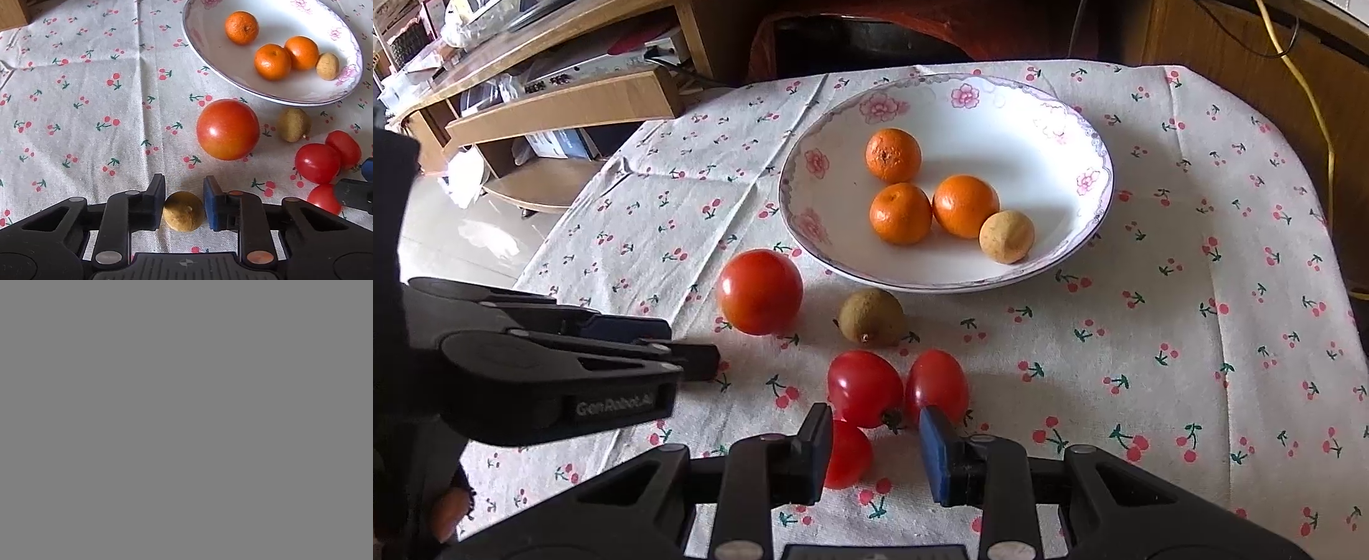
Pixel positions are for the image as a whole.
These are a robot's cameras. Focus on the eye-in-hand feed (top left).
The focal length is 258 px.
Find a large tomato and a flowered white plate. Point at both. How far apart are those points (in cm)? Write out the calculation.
Large tomato: pixel (228, 129), depth ~ 16.2 cm
Flowered white plate: pixel (192, 3), depth ~ 23.6 cm
Gap across the image ~ 12.3 cm
Depth gap = 23.6 - 16.2 = 7.4 cm
Straight-line distance = sqrt(gap across the image**2 + depth gap**2) = sqrt(12.3**2 + 7.4**2) = 14.4 cm
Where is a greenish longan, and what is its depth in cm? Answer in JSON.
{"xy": [293, 125], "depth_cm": 18.0}
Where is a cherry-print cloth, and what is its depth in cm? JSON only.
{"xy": [83, 96], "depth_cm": 21.3}
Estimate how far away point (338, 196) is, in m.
0.14
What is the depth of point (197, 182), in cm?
18.0
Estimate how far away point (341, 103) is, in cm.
22.1
